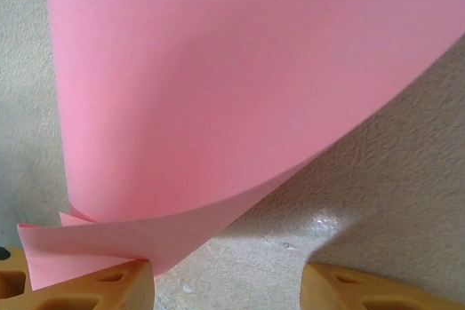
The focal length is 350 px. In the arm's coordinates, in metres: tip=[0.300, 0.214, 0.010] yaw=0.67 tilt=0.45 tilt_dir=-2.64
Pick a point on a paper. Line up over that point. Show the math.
Paper: pixel (217, 59)
Where the gripper would land: (242, 260)
Gap right in the picture ≈ -0.004 m
Gap up in the picture ≈ 0.056 m
Picture right, in the arm's axes = (cos(yaw), sin(yaw)) = (cos(0.67), sin(0.67)) = (0.784, 0.621)
Picture up, in the arm's axes = (-sin(yaw), cos(yaw)) = (-0.621, 0.784)
Move = gap right × picture right + gap up × picture up = -0.004 × (0.784, 0.621) + 0.056 × (-0.621, 0.784) = (-0.038, 0.041) m
New position = tip + move = (0.300, 0.214) + (-0.038, 0.041) = (0.262, 0.255) m
Length of the move = √((-0.038)² + 0.041²) = 0.056 m
Lined up to begin with (within 0.02 m)? 0.056 ≥ 0.02, so no
